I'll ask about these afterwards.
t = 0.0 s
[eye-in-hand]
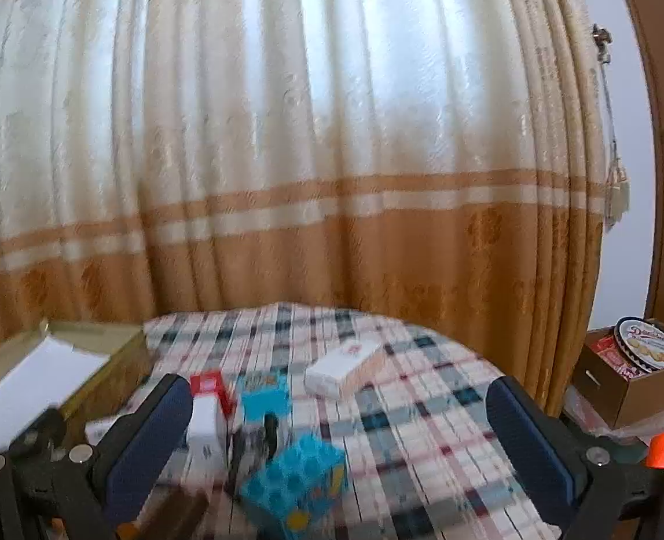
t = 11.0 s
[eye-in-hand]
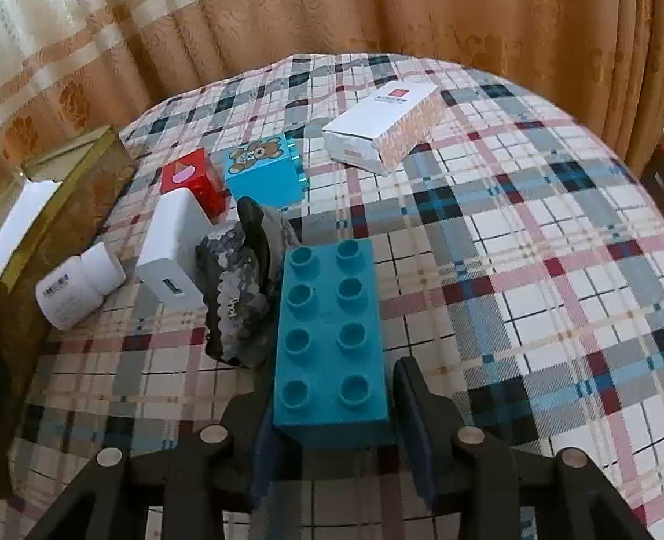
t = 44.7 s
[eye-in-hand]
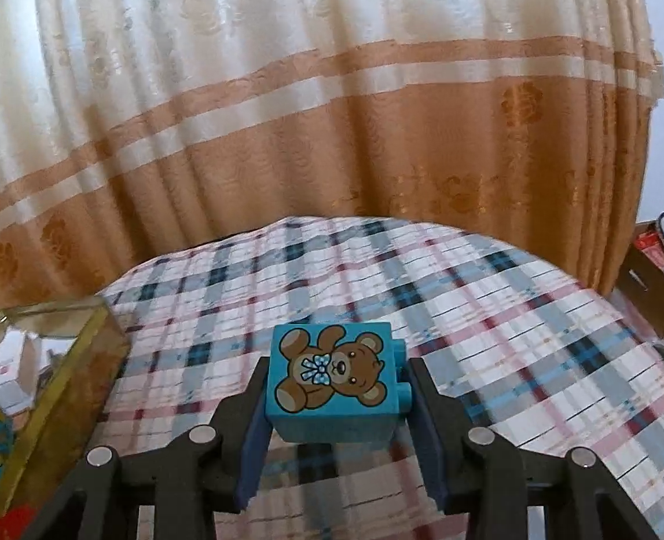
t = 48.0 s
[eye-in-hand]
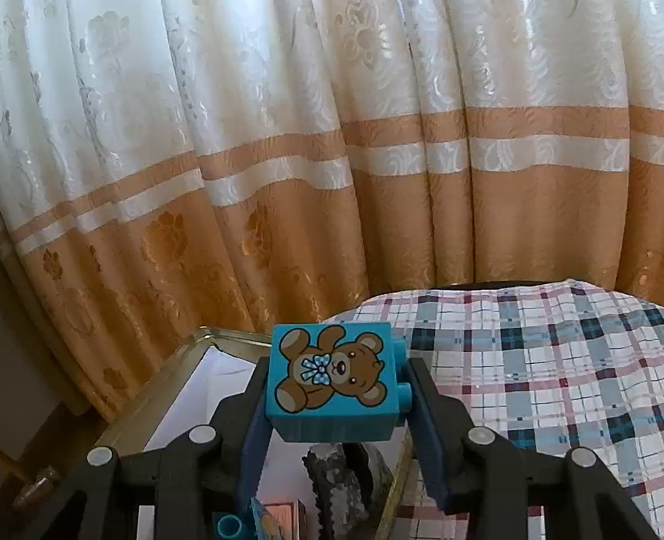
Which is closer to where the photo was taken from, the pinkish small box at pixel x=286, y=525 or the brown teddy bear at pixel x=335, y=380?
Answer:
the brown teddy bear
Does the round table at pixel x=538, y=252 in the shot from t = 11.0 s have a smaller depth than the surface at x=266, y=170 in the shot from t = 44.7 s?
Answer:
yes
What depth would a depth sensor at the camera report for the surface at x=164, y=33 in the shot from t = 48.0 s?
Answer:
~15.9 inches
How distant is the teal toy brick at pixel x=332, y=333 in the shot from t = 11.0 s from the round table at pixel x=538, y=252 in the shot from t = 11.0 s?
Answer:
~4.0 inches
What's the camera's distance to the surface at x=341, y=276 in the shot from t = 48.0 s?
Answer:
~18.0 inches
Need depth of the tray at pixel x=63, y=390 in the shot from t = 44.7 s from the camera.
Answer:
~7.0 inches
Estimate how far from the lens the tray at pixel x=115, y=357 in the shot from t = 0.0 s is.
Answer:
~11.9 inches
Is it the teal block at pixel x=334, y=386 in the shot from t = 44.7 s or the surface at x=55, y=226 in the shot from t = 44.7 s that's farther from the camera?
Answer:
the surface at x=55, y=226 in the shot from t = 44.7 s
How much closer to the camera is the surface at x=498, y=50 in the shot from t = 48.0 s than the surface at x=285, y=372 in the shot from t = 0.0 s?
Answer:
3.7 inches
